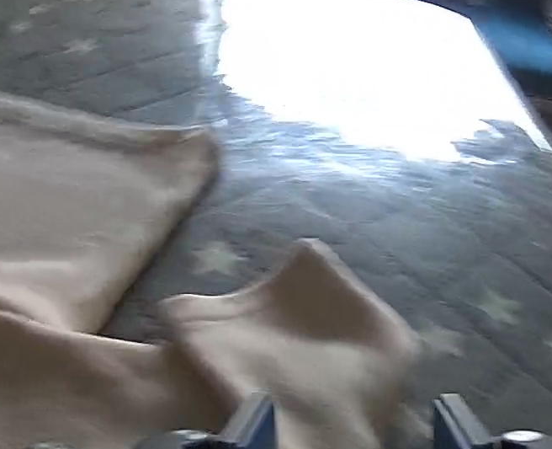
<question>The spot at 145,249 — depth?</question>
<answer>approximately 24.4 cm</answer>
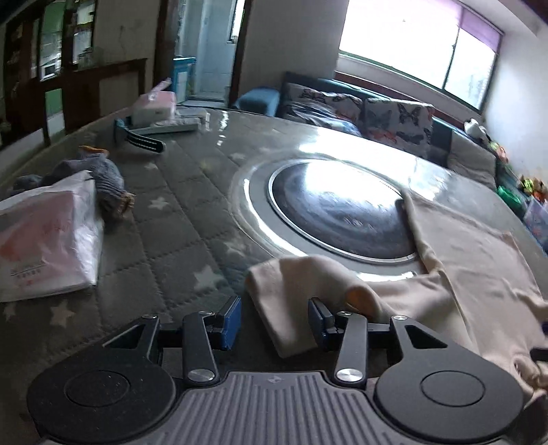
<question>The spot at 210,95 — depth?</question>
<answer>approximately 338.7 cm</answer>
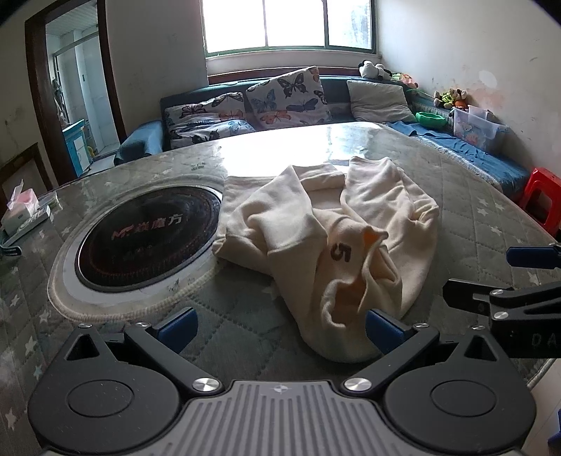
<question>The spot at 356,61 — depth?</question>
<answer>approximately 233.8 cm</answer>
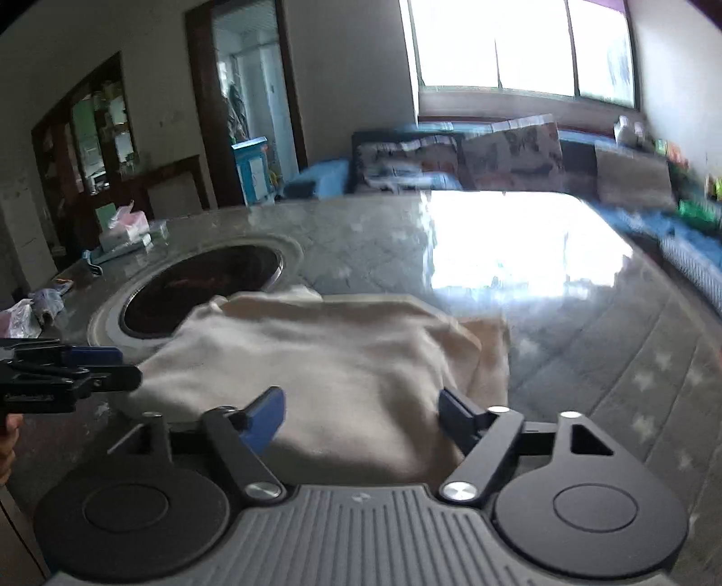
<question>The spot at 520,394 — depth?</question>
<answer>approximately 19.4 cm</answer>
